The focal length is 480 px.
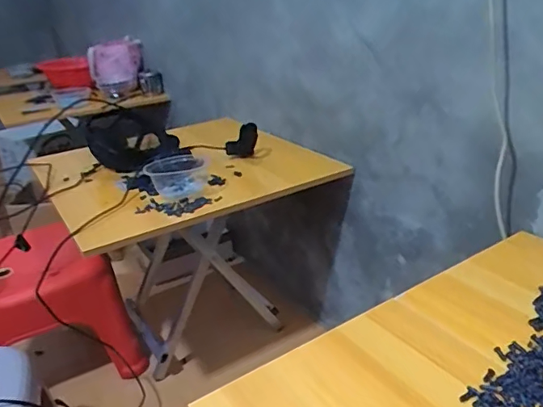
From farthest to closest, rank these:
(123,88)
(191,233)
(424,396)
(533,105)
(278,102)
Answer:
(123,88), (191,233), (278,102), (533,105), (424,396)

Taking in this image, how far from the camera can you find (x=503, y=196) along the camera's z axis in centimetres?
77.4

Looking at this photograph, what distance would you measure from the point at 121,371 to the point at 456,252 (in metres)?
0.853

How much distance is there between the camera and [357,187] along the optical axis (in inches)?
43.87

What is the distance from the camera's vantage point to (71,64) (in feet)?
7.848

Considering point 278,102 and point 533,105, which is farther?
point 278,102

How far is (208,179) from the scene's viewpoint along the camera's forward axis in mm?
1072

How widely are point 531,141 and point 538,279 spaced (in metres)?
0.206

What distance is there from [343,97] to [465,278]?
55.1 centimetres

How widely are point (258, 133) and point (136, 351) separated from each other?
62.5 cm

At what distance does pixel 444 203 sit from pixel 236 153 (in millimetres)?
520

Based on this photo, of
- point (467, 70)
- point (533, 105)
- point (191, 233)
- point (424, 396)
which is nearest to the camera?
point (424, 396)

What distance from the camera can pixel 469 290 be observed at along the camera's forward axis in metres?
0.625

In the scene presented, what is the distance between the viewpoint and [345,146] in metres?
1.131

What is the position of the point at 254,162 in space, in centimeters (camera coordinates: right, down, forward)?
(-4.2, -9.9, 116.6)

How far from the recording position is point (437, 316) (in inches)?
22.87

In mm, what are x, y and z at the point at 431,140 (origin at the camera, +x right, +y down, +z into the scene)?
(291, -116, 880)

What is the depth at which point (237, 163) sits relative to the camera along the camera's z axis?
115.9 cm

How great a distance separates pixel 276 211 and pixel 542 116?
36.93 inches

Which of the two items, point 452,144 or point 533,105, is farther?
point 452,144

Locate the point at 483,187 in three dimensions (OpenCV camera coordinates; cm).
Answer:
(34.9, -2.6, 79.4)

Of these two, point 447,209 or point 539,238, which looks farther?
point 447,209

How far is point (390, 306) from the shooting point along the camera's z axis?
1.978 ft
